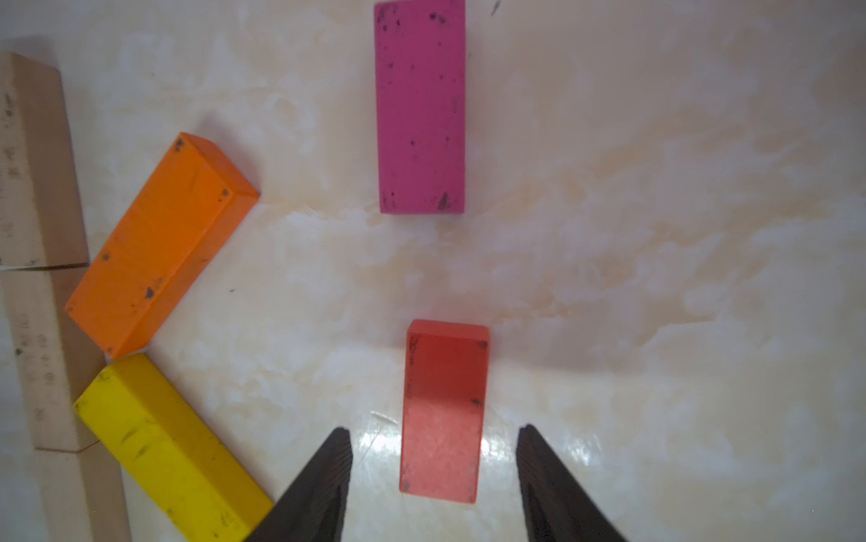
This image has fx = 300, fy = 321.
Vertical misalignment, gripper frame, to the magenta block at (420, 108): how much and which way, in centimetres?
8.8 cm up.
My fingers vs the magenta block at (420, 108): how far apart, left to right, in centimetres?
0.4 cm left.
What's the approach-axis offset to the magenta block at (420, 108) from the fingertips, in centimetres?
4.7 cm.
